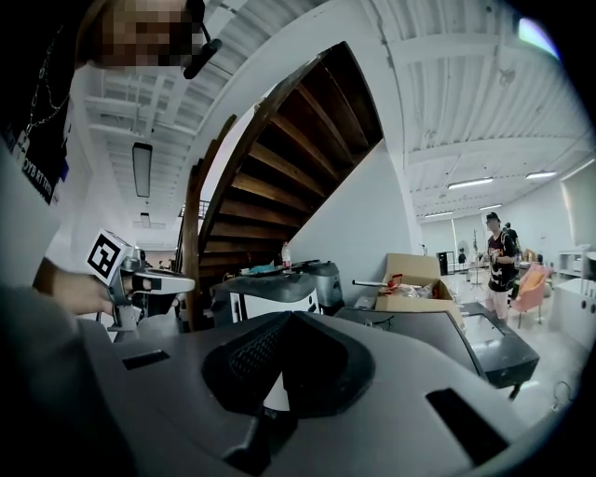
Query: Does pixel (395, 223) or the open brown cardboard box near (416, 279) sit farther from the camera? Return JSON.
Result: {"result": "pixel (395, 223)"}
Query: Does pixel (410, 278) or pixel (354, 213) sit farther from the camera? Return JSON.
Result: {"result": "pixel (354, 213)"}
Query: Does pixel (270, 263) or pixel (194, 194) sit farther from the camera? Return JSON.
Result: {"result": "pixel (270, 263)"}
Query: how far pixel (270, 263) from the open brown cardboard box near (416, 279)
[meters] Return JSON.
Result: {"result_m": 2.09}
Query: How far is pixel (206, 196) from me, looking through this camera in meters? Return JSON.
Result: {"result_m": 1.56}
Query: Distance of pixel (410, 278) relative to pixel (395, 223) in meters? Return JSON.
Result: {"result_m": 0.63}
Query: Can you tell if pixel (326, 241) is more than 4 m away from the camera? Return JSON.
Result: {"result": false}
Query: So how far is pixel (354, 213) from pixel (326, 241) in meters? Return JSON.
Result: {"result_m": 0.52}
